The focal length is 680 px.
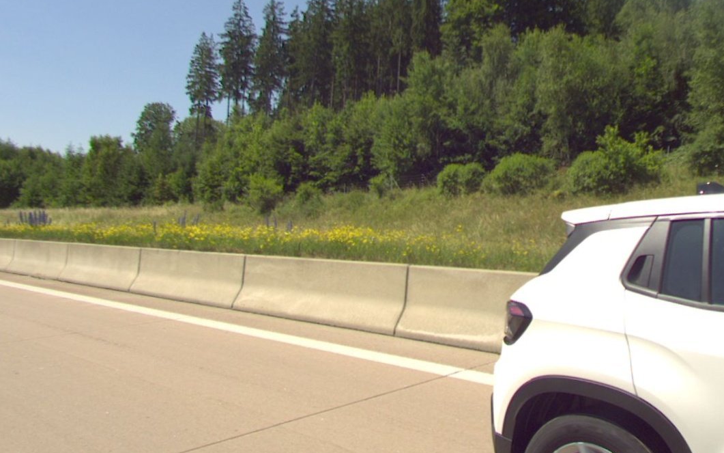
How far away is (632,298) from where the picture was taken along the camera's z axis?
2.77m

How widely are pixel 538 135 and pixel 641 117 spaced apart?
7010 mm

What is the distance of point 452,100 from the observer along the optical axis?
51588 mm

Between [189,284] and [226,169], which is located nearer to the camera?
[189,284]

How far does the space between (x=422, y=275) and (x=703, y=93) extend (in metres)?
37.6

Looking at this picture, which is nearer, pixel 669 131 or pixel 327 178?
pixel 669 131

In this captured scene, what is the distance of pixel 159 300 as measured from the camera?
12212mm

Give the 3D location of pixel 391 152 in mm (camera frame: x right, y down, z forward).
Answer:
(2304, -5451, 51103)

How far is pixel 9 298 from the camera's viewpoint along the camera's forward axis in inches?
503

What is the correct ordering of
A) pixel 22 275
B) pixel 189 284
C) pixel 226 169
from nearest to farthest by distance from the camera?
1. pixel 189 284
2. pixel 22 275
3. pixel 226 169

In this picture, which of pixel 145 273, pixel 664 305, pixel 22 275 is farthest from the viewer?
pixel 22 275

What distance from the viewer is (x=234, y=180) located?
68.7 meters

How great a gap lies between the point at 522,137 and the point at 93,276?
3653 cm

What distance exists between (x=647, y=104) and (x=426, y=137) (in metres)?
15.9

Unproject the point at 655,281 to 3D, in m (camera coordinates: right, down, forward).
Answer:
(1.55, 0.28, 3.46)

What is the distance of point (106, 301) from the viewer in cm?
1214

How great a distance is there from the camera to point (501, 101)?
49996mm

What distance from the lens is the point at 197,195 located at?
79.0m

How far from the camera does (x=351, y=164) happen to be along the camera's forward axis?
58.0 metres

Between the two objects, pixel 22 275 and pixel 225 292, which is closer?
pixel 225 292

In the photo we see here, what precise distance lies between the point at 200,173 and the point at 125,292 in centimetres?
6243

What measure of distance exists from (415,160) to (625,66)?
1628cm

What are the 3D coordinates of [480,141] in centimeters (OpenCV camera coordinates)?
(892, -625, 5026)
